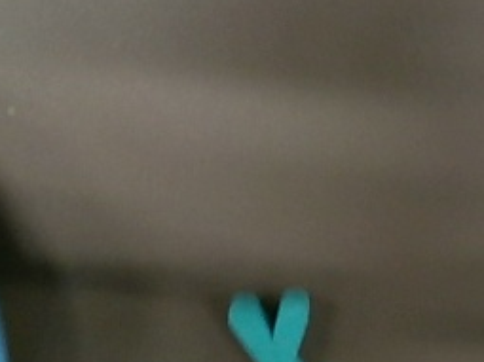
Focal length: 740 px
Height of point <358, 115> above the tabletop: 0.0 cm.
